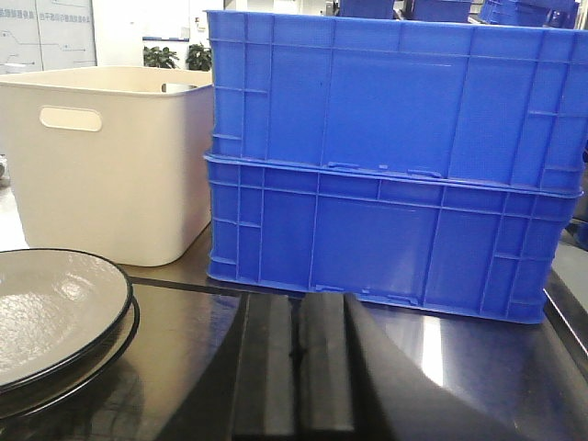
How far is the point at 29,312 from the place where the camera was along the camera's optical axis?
0.42m

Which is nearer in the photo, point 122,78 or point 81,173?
point 81,173

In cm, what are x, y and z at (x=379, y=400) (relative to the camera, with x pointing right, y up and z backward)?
(1.3, -3.0, -7.0)

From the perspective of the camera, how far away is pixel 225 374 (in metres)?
0.08

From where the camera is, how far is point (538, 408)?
425mm

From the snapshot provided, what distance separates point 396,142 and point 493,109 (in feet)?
0.34

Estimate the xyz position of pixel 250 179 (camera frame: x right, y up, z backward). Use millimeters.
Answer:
(-52, 32, -533)

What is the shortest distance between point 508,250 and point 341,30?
310 mm

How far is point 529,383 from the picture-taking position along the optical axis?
45.6cm

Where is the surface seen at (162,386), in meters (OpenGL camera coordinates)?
(-0.122, -0.166, -0.422)

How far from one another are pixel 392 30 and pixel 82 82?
526mm

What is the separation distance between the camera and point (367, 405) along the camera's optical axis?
73 millimetres

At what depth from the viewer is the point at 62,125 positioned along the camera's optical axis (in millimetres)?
546

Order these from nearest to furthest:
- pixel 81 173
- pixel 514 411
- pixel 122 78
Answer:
pixel 514 411, pixel 81 173, pixel 122 78

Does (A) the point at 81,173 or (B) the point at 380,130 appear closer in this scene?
(B) the point at 380,130

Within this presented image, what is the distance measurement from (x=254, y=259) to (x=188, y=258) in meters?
0.13

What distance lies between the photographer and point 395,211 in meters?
0.52

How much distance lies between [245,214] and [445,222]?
0.764 feet

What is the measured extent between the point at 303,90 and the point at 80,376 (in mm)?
347

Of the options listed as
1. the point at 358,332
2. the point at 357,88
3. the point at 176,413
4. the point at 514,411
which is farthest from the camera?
the point at 357,88

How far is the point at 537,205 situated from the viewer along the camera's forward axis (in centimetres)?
50.6

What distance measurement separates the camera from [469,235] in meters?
0.52

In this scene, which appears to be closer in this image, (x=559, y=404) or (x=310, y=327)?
(x=310, y=327)
